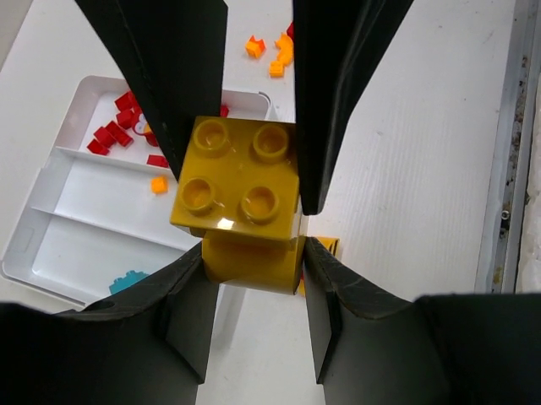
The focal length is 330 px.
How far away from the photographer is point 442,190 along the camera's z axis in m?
0.337

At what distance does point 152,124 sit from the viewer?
0.087 meters

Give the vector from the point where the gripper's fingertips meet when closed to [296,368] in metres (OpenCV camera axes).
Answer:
(0.029, 0.143, 0.175)

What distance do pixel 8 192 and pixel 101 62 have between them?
22.1cm

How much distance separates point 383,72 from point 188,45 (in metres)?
0.346

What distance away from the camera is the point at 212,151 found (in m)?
0.088

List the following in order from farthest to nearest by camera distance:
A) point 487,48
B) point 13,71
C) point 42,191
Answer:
point 13,71 > point 42,191 > point 487,48

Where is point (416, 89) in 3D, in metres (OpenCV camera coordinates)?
(0.161, -0.133, 0.368)

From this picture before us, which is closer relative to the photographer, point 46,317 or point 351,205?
point 46,317

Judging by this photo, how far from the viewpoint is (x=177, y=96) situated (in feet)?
0.293

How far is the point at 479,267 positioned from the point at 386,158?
14.1 cm

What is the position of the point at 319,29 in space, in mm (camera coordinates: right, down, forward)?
(9, -32, 60)

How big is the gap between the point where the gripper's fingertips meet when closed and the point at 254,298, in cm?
21.5

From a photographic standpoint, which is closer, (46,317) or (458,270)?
(46,317)

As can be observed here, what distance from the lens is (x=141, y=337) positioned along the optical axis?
0.209 feet

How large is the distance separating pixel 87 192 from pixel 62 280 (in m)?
0.110

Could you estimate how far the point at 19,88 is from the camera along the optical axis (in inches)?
19.23

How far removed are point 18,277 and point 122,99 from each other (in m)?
0.249

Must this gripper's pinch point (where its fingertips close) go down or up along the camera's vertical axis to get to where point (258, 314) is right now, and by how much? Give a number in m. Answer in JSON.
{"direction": "down", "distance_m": 0.095}

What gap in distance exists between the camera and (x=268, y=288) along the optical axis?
116 mm

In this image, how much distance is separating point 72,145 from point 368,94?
0.379 m

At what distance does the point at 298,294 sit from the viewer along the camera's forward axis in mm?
340

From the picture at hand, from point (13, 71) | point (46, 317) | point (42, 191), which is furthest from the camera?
point (13, 71)

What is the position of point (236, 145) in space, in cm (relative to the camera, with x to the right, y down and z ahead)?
(-1.0, -1.7, 9.0)

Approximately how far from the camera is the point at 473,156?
1.112ft

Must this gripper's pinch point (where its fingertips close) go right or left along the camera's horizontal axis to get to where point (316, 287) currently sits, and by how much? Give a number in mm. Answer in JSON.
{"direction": "right", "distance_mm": 19}
